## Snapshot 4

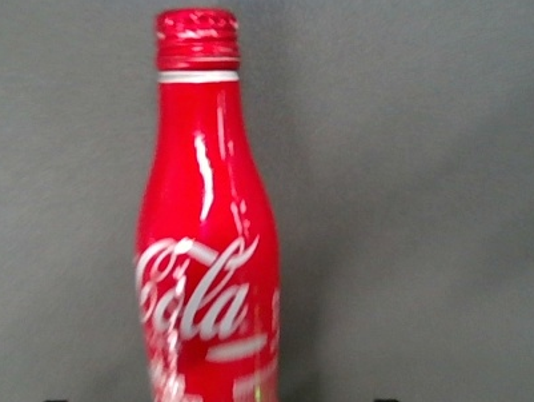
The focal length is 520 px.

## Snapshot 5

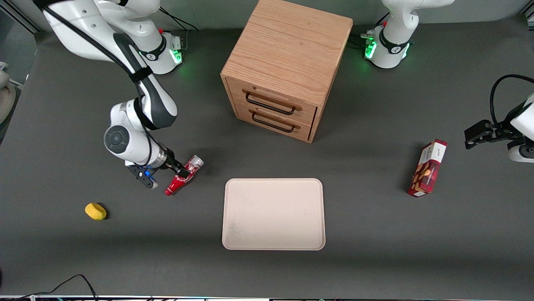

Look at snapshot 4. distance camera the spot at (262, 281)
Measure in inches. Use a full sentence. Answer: The spot at (262, 281) sits 6 inches from the camera.
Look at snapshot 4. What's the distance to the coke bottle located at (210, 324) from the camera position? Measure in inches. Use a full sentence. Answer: Looking through the camera, the coke bottle located at (210, 324) is about 6 inches away.
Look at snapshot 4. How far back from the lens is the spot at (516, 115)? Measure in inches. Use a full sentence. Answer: The distance from the camera to the spot at (516, 115) is 8 inches.
